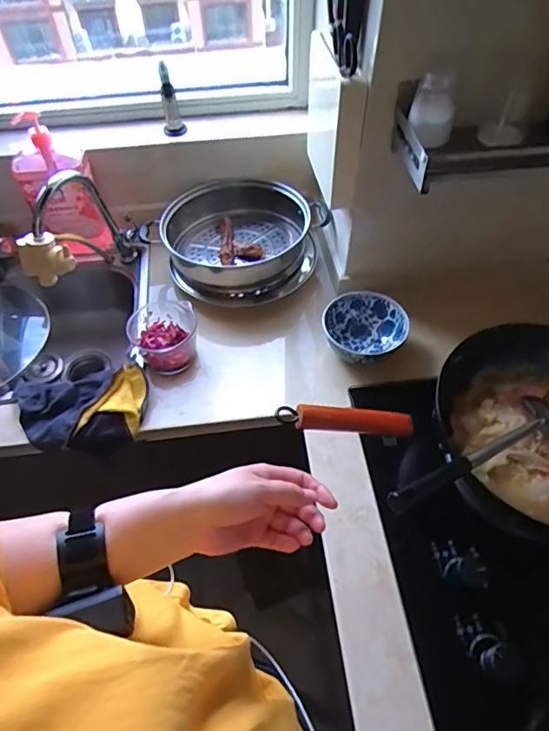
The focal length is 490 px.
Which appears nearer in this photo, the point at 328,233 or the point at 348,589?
the point at 348,589

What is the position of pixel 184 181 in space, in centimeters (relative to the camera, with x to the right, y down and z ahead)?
(-19.7, -40.2, 107.0)

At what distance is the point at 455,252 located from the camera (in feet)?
3.097

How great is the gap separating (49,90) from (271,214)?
0.573 metres

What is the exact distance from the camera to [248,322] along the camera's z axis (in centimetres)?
96.2

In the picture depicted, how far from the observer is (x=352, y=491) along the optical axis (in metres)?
0.727

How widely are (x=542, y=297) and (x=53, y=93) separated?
1111 mm

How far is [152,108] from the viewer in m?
0.978

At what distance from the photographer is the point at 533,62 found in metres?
0.583

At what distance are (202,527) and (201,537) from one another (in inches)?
0.41

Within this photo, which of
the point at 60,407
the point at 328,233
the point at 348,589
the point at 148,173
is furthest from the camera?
the point at 148,173

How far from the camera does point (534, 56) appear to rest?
22.84 inches

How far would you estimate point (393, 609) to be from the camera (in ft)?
2.051

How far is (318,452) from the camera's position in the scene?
2.521ft

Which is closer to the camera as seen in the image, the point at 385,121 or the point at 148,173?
the point at 385,121

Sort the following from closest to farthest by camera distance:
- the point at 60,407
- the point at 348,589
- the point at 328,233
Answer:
1. the point at 348,589
2. the point at 60,407
3. the point at 328,233

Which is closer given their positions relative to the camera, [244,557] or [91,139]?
[91,139]

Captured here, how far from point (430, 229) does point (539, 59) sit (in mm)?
338

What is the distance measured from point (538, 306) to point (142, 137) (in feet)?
2.904

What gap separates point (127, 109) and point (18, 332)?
0.504 meters

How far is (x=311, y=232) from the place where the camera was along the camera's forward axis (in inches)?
38.51

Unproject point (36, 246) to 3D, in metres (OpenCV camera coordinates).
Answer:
(-0.398, -0.200, 0.819)

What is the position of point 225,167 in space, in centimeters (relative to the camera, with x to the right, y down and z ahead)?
(-10.6, -42.7, 105.2)
